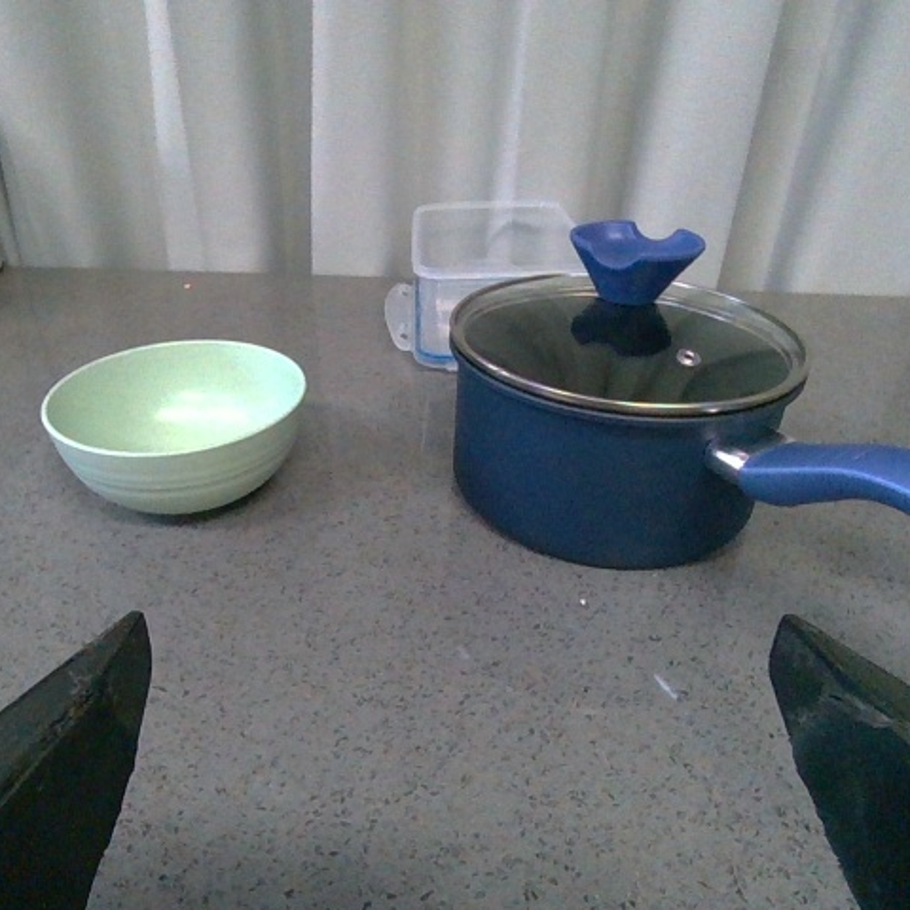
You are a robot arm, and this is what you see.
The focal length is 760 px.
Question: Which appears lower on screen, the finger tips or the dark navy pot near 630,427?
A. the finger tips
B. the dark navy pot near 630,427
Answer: A

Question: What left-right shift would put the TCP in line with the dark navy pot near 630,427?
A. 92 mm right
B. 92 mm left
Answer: A

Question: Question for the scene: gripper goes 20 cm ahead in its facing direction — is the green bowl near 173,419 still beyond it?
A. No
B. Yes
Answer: B

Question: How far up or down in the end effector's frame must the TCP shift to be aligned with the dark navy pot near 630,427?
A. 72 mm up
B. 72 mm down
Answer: B

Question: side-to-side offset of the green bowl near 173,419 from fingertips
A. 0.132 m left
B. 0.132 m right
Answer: A

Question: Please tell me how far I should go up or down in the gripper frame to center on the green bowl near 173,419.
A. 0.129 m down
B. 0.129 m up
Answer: A

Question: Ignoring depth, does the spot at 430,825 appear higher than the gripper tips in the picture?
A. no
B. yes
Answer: A

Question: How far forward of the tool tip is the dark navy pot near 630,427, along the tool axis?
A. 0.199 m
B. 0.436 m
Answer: A

